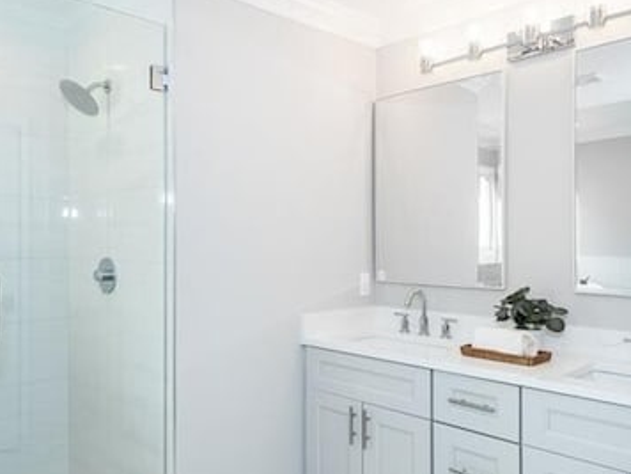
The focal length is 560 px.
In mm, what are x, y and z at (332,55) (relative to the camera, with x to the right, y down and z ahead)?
(65, -890, 2843)

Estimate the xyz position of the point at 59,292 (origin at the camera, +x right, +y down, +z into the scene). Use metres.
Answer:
(-1.15, 0.25, 2.35)

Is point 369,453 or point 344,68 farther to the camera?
point 344,68

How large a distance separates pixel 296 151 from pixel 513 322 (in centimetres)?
119

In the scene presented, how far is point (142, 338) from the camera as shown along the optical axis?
226 cm

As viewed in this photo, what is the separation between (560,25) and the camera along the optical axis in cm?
252

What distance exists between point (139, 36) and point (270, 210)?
92 centimetres

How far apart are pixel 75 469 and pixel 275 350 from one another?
110cm

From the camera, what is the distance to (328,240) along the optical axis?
2.83 m

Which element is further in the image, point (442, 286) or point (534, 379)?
point (442, 286)

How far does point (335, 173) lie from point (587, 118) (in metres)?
1.06

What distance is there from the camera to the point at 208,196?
2.27m

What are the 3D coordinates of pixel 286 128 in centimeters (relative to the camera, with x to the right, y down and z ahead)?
(-15, -50, 260)

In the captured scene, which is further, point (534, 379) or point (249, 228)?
point (249, 228)

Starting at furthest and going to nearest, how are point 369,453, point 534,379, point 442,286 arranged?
point 442,286 → point 369,453 → point 534,379

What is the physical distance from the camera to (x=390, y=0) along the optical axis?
2.79 meters

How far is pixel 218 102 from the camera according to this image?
7.60 ft

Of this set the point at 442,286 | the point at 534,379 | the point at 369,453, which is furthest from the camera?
the point at 442,286

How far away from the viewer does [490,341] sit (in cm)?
238

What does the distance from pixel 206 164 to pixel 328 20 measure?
1044 mm

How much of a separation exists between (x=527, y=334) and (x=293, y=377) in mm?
1003

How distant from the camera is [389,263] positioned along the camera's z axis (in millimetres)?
3018

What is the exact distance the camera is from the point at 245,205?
2.42 m
